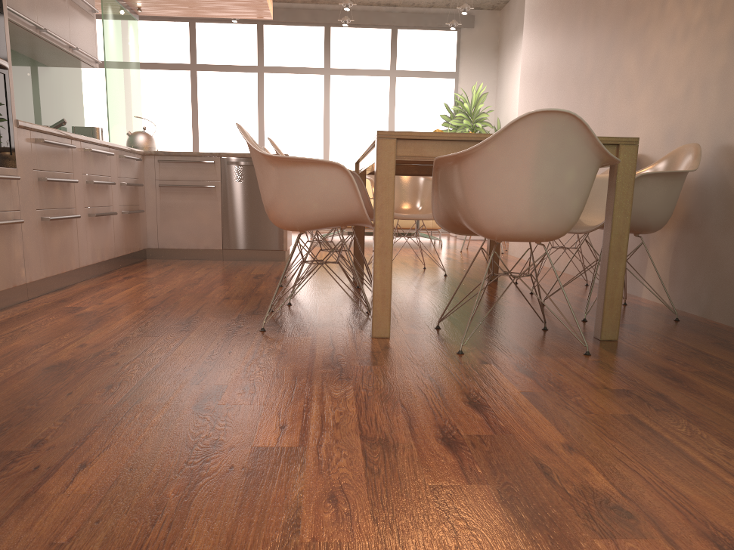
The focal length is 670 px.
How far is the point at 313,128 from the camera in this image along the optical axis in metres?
10.7

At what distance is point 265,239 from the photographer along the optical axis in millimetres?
5771

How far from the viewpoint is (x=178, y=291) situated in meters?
3.89

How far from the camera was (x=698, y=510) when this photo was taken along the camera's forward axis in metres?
1.23

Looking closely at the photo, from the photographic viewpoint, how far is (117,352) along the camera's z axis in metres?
2.35

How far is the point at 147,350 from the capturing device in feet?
7.83

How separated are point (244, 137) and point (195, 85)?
27.5 feet

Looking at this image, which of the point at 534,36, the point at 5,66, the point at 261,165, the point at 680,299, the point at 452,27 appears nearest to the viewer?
the point at 261,165

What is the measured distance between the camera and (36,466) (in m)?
1.34

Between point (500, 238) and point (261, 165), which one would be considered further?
point (261, 165)

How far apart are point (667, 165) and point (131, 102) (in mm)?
6268

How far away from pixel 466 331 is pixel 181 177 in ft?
12.7

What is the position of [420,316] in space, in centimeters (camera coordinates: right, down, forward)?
(26, 20, 323)

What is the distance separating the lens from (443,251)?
7.35 m

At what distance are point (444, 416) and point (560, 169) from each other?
108cm

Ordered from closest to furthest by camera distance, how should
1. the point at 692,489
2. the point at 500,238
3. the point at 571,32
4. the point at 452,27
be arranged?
the point at 692,489 < the point at 500,238 < the point at 571,32 < the point at 452,27

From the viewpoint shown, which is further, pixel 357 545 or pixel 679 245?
pixel 679 245

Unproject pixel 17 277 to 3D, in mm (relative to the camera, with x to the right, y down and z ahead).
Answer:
(-1735, 14, 3302)

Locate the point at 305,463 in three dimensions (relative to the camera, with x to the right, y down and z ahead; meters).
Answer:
(-0.13, 0.40, 1.40)

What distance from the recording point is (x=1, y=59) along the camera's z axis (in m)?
3.14

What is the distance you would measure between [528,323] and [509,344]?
508mm

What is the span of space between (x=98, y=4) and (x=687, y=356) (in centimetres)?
753

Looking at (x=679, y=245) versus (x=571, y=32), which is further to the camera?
(x=571, y=32)
